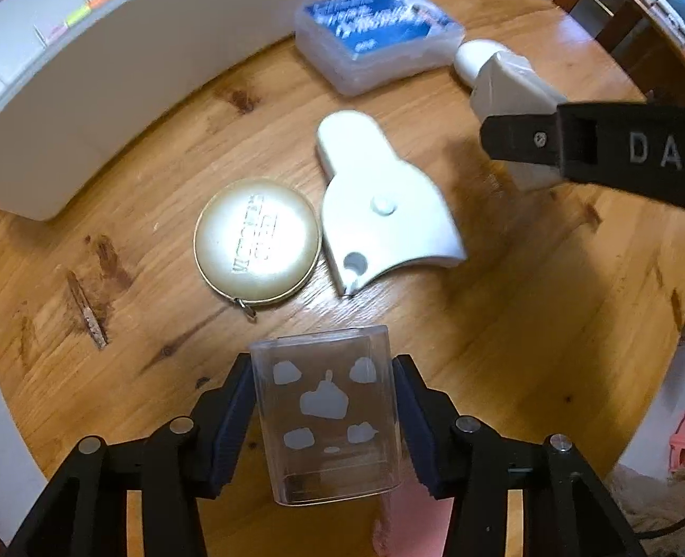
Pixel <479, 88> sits 11.7 cm from the camera.
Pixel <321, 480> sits 9.8 cm from the camera.
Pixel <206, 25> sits 11.4 cm from the camera.
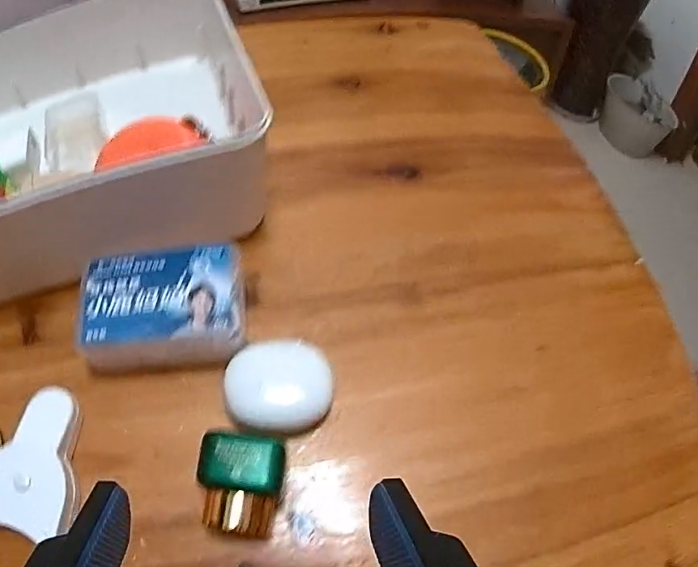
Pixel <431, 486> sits 23.0 cm from the camera.
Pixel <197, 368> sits 25.1 cm from the camera.
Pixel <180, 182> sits 23.5 cm from the camera.
